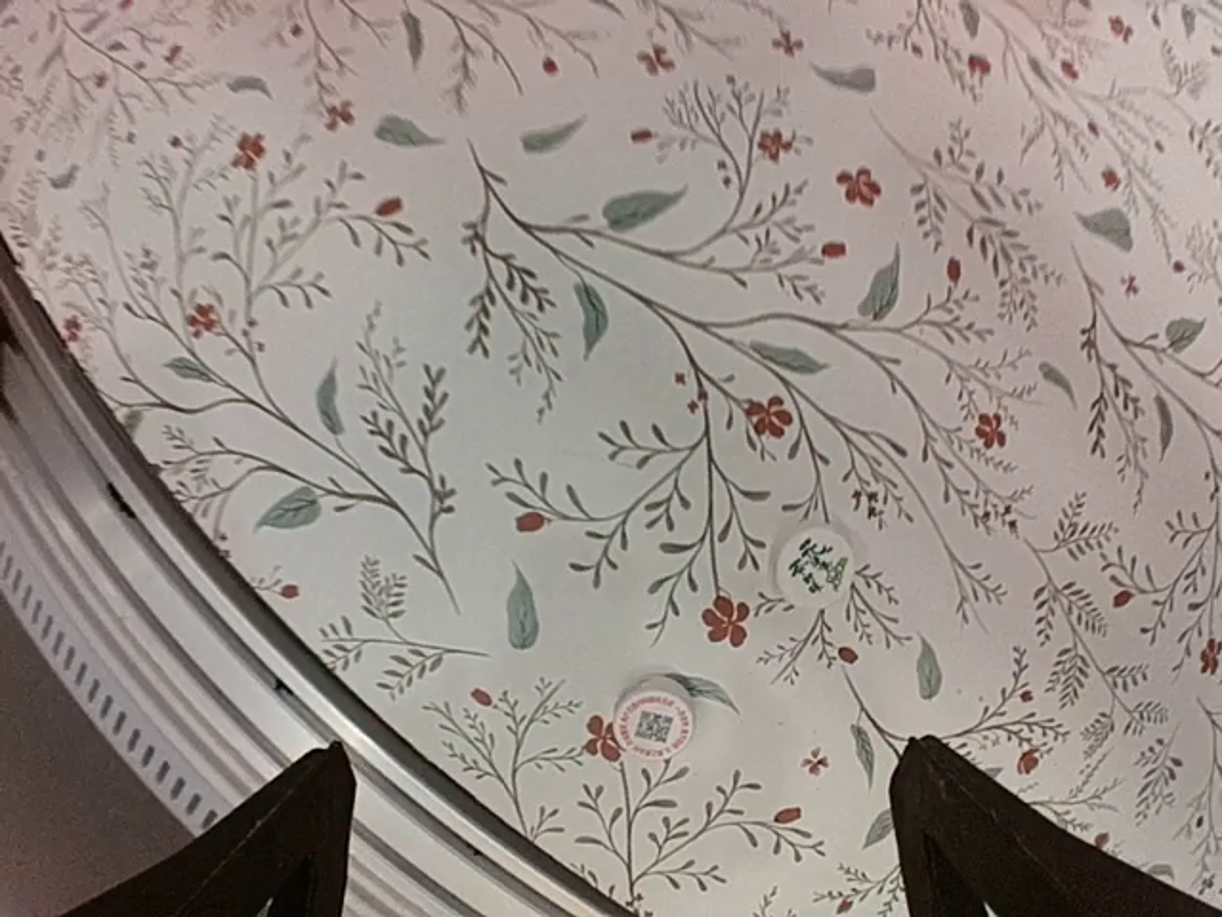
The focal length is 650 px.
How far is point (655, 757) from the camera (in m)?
0.224
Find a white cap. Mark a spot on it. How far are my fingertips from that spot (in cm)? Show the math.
Where the fingertips would meet: at (622, 788), depth ≈ 9.3 cm
White cap: at (655, 711), depth ≈ 22.3 cm
Forward = object depth − fingertip depth = 22.3 − 9.3 = 13.0 cm
Right of the fingertips ≈ 1.4 cm
Down from the fingertips ≈ 4.0 cm
Distance = √(forward² + right² + down²) = √(13.0² + 1.4² + 4.0²) = 13.7 cm
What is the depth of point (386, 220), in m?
0.229
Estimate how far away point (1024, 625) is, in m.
0.217
